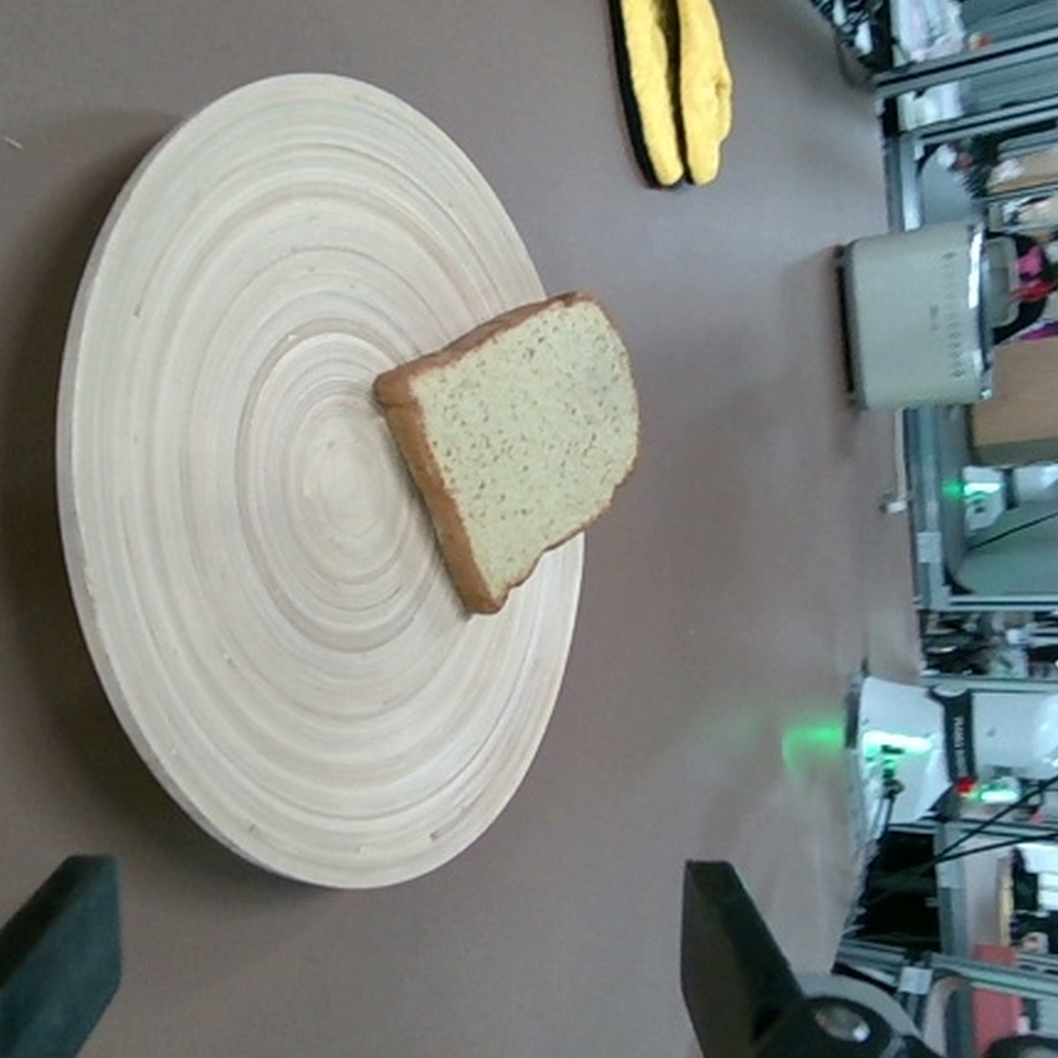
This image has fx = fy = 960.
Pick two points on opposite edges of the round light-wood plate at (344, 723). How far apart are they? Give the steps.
Actual size ≈ 27.4 cm
Edge pixels: (251, 87), (376, 883)
Size in pixels = sqrt((376 - 251)^2 + (883 - 87)^2) = 806 px
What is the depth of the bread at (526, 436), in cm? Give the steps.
Actual size ≈ 11.0 cm
Edge pixels: (481, 326), (568, 538)
Size in pixels = sqrt((568 - 481)^2 + (538 - 326)^2) = 229 px
Distance = focal length * actual size / size in pixels = 960 * 11.0 / 229 = 46.1 cm
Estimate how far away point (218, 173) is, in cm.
30.3
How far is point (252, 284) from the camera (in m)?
0.335
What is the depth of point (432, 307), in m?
0.427
